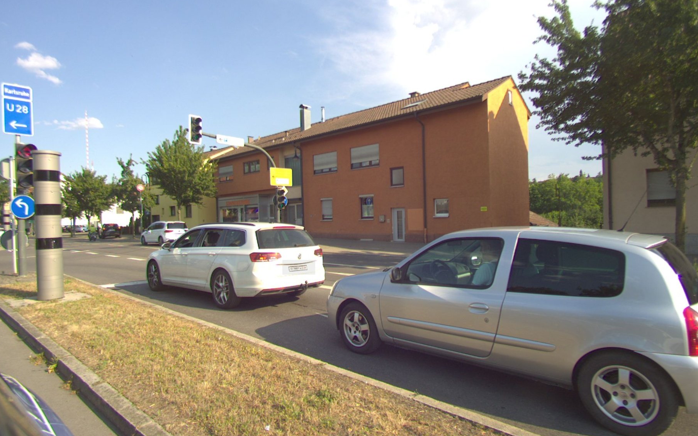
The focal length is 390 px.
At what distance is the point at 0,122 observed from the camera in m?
9.70

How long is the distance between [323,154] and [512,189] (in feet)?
39.8

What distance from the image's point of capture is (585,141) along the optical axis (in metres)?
12.1

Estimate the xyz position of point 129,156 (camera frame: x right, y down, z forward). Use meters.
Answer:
(-21.20, -5.79, 36.88)

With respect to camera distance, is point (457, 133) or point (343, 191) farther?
point (343, 191)

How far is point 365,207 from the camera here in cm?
2412

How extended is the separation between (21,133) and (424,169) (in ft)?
54.9

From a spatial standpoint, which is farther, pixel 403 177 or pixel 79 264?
pixel 403 177

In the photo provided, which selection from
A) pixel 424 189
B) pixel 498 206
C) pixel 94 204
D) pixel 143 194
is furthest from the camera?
pixel 94 204

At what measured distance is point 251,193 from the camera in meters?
31.9

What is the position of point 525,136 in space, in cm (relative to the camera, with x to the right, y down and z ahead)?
(1033, -464, 2263)

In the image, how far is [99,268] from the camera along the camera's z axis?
44.0ft

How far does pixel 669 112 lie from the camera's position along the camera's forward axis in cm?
1138

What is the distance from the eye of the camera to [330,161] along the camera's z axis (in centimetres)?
2584

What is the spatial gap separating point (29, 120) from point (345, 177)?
1690cm

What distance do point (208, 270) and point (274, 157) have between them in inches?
922

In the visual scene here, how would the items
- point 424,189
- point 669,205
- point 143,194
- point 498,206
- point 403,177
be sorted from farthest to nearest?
1. point 143,194
2. point 403,177
3. point 424,189
4. point 498,206
5. point 669,205

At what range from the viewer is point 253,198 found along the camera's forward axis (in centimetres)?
3181

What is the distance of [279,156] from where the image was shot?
29.0m

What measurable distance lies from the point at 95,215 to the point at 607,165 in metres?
50.5

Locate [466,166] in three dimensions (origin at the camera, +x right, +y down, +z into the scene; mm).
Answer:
(5868, -2518, 19406)

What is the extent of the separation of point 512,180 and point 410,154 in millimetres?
5587

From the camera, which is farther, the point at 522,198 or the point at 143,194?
the point at 143,194
